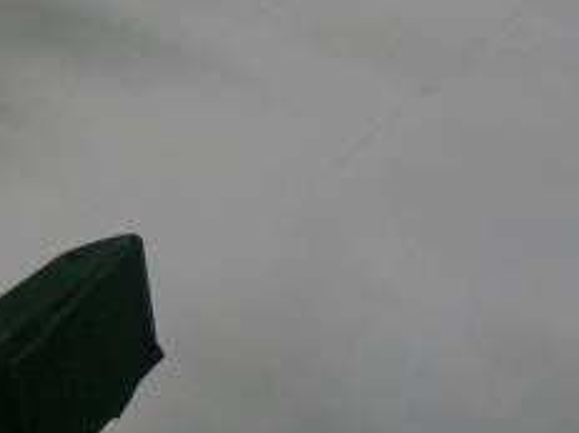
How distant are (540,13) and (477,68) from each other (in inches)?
3.32

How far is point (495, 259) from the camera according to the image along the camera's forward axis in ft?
0.547

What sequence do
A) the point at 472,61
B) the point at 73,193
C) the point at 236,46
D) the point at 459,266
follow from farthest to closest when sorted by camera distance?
1. the point at 236,46
2. the point at 472,61
3. the point at 73,193
4. the point at 459,266

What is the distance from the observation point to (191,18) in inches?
12.37

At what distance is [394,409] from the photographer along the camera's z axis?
5.22 inches

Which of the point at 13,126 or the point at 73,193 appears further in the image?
the point at 13,126

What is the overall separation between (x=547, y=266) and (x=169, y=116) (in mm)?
162

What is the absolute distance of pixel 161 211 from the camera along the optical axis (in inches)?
7.65

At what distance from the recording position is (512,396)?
5.19 inches

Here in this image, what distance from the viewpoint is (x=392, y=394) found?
5.34 inches

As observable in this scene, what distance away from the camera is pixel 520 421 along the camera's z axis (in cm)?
12.6

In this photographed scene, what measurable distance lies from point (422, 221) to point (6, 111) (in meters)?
0.181

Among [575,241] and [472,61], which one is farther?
[472,61]

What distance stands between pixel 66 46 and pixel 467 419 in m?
0.263

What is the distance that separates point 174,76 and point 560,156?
0.175 m

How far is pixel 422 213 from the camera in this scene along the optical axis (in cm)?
18.5

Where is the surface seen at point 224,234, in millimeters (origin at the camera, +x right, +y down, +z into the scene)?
(-20, 6, 184)

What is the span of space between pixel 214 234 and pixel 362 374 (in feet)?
0.232

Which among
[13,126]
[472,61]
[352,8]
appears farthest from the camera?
[352,8]

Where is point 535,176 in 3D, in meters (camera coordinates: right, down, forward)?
(0.093, -0.015, 0.196)

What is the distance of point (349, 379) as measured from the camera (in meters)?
0.140

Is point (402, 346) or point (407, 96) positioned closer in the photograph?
point (402, 346)

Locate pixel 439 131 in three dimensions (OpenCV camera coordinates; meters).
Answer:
(0.063, -0.035, 0.221)
